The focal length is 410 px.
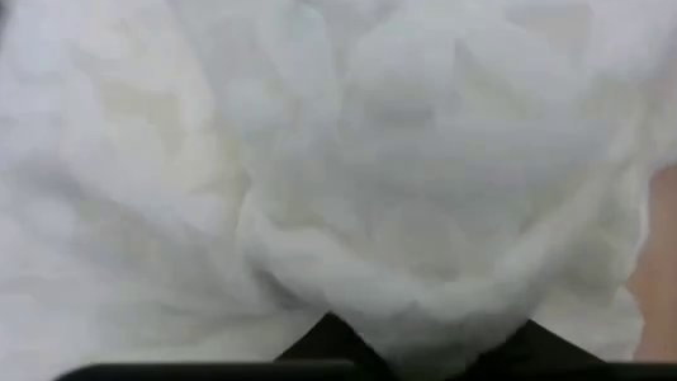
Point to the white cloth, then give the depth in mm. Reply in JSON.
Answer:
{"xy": [394, 314], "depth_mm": 76}

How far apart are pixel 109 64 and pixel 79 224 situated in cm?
4.5

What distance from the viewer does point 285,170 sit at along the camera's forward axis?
3.99 inches

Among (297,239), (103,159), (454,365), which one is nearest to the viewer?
(454,365)

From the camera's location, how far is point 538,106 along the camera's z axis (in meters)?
0.09

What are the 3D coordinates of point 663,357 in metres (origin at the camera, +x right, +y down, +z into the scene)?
(0.098, 0.050, 0.114)

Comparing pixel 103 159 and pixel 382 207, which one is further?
pixel 103 159

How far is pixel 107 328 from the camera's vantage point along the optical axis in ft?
0.38

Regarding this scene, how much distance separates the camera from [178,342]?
11.1 centimetres

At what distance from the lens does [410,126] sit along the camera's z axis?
0.297 ft

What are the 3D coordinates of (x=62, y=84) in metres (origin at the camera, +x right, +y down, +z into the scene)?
(-0.077, -0.030, 0.121)

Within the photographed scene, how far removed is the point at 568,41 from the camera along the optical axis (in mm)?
91

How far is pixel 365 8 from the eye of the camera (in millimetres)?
99

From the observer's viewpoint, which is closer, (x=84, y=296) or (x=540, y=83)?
(x=540, y=83)

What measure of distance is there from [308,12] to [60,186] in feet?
0.28

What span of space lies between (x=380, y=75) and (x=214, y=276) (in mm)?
64

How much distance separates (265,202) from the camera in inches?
4.09

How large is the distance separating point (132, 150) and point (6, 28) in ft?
0.18
